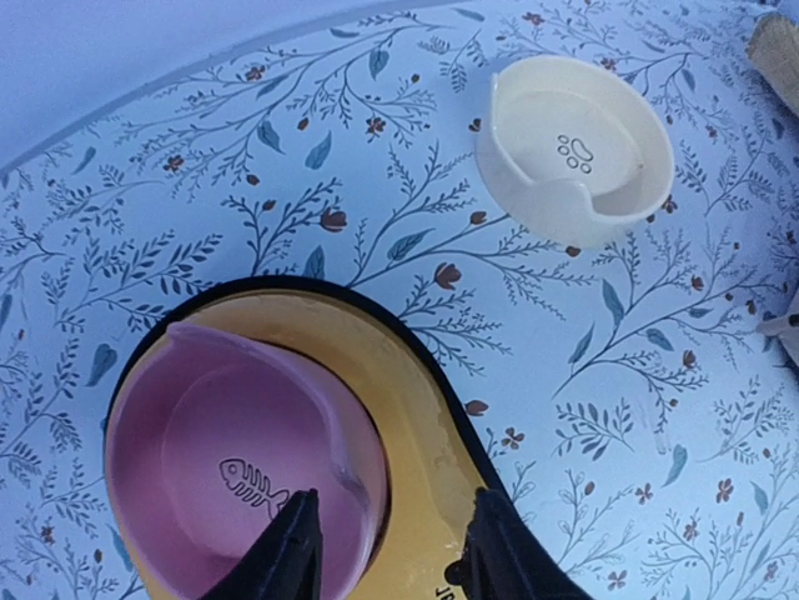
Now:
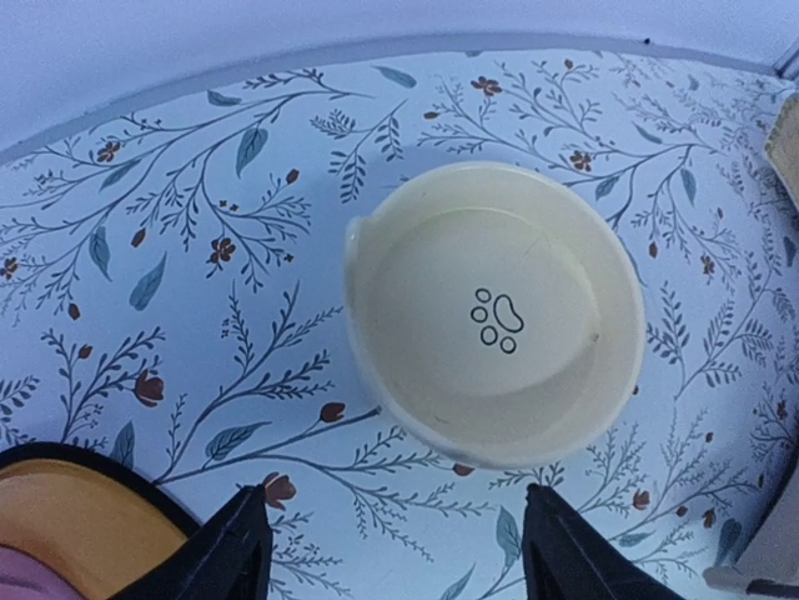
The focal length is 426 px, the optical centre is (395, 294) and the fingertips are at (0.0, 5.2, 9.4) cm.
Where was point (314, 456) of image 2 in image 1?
[471, 248]
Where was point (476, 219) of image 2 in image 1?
[549, 96]
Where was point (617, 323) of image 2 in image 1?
[654, 152]
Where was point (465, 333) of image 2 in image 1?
[556, 161]
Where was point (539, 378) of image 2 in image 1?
[610, 188]
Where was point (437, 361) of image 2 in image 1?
[543, 177]
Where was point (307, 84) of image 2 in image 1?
[406, 21]
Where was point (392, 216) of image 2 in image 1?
[501, 91]
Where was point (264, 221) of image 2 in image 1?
[403, 106]
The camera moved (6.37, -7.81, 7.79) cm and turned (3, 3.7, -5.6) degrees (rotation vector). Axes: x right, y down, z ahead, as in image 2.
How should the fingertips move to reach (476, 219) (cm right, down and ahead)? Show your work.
Match in image 1: (549, 96)
Lens distortion: too large to triangulate
Estimated depth ≈ 19.5 cm
Right of the camera = (x - centre x) * depth / focal length = (476 - 395) * 19.5 / 426 = 3.7 cm
Down from the camera = (y - centre y) * depth / focal length = (219 - 294) * 19.5 / 426 = -3.4 cm
From the fingertips = (right, down, depth) - fingertips = (3.7, -3.4, 19.5) - (0.0, 5.2, 9.4) = (3.7, -8.6, 10.1) cm
Between the fingers? no
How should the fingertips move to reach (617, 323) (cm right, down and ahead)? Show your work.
Match in image 1: (654, 152)
Lens distortion: too large to triangulate
Estimated depth ≈ 17.5 cm
Right of the camera ≈ 10.0 cm
Down from the camera ≈ 1.3 cm
From the fingertips = (right, down, depth) - fingertips = (10.0, 1.3, 17.5) - (0.0, 5.2, 9.4) = (10.0, -3.9, 8.1) cm
Between the fingers? no
